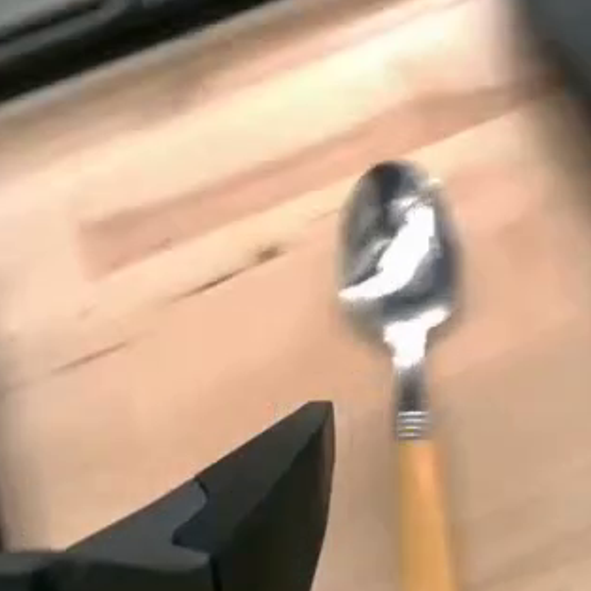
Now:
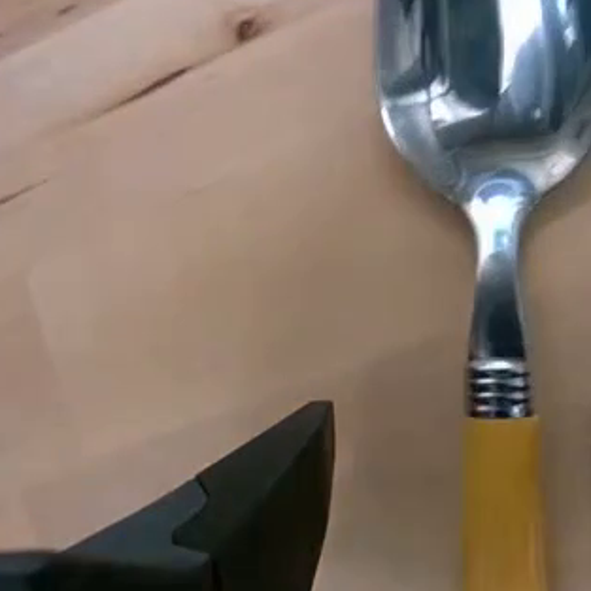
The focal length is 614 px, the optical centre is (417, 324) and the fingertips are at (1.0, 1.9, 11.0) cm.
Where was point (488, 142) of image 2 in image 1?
[400, 304]
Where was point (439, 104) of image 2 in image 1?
[374, 287]
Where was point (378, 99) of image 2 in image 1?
[340, 289]
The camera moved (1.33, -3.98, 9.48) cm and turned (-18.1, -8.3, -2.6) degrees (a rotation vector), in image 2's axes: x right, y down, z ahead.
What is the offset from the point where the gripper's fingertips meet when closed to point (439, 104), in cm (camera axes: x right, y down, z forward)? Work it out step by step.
In image 1: (374, 287)
Lens distortion: small
With the camera's turn undone = (374, 287) rotated by (18.1, 8.3, 2.6) degrees = (470, 81)
Disparity in x = 470 - 439 = 31 px
Pixels from centre = 470 - 417 = 53 px
Depth = (focal length * move right - pixels from centre * move ahead) / disparity = (614 * 1.33 - 53 * 9.48) / 31 = (816.62 - 502.44) / 31 = 314.18 / 31 = 10.1 cm
Right of the camera = (x - centre x) * depth / focal length = (439 - 417) * 10.1 / 614 = 0.4 cm
Down from the camera = (y - centre y) * depth / focal length = (104 - 324) * 10.1 / 614 = -3.6 cm
Offset = (right, down, depth) - fingertips = (0.4, -3.6, 10.1) - (1.0, 1.9, 11.0) = (-0.6, -5.5, -0.9) cm
Would the fingertips close on that exact spot? no
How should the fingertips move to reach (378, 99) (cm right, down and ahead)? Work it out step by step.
In image 1: (340, 289)
Lens distortion: small
With the camera's turn undone = (340, 289) rotated by (18.1, 8.3, 2.6) degrees = (434, 83)
Disparity in x = 434 - 378 = 56 px
Pixels from centre = 434 - 417 = 17 px
Depth = (focal length * move right - pixels from centre * move ahead) / disparity = (614 * 1.33 - 17 * 9.48) / 56 = (816.62 - 161.16) / 56 = 655.46 / 56 = 11.7 cm
Right of the camera = (x - centre x) * depth / focal length = (378 - 417) * 11.7 / 614 = -0.7 cm
Down from the camera = (y - centre y) * depth / focal length = (99 - 324) * 11.7 / 614 = -4.3 cm
Offset = (right, down, depth) - fingertips = (-0.7, -4.3, 11.7) - (1.0, 1.9, 11.0) = (-1.7, -6.2, 0.7) cm
Would the fingertips close on that exact spot? no
